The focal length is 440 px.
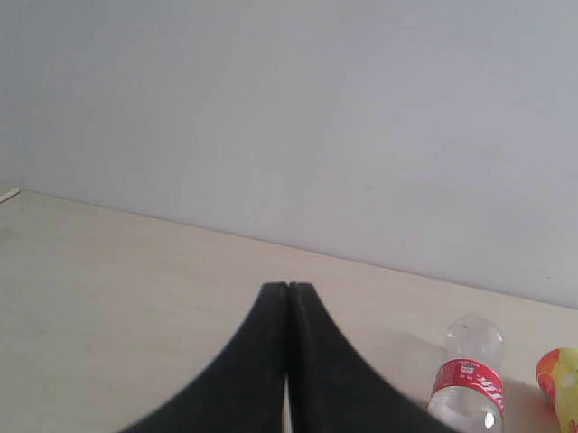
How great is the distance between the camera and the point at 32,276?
49.4 centimetres

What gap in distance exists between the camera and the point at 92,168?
671mm

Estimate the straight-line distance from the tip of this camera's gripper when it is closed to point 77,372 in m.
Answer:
0.34

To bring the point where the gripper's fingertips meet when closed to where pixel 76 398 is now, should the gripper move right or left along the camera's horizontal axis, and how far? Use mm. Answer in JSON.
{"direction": "left", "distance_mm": 171}

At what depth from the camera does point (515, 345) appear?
1.921 feet

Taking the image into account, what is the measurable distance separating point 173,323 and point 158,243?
17.9cm

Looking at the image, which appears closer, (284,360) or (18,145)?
(284,360)

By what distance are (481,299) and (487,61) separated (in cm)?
35.3

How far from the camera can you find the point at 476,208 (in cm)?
68.4

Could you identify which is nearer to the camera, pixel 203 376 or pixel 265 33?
pixel 203 376

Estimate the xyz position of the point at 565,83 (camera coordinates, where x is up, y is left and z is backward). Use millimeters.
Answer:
(155, -382, -616)

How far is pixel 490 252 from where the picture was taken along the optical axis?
27.81 inches

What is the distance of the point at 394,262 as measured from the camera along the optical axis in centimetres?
72.0

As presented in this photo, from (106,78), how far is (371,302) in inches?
18.80

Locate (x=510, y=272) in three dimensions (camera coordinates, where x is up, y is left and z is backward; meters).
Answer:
(-0.122, -0.357, -0.717)

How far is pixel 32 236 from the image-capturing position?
1.866 feet

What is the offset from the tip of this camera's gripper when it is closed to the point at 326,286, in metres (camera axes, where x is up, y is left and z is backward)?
(-0.094, -0.053, -0.500)

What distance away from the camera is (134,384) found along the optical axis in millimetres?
385

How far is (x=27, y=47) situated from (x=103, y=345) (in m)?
0.43

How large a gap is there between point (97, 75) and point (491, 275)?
66.7 centimetres

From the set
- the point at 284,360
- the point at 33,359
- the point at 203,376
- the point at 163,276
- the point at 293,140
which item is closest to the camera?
the point at 203,376

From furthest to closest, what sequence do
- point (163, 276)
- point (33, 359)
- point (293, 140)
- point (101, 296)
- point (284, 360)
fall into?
1. point (293, 140)
2. point (163, 276)
3. point (101, 296)
4. point (33, 359)
5. point (284, 360)

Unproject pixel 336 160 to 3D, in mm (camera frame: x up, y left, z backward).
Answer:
(54, -73, -657)

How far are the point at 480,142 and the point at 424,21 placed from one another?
193mm

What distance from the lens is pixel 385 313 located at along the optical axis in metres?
0.59

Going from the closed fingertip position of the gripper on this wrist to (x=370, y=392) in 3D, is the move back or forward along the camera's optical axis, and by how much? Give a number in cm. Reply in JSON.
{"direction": "back", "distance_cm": 5.0}

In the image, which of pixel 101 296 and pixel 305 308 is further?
pixel 101 296
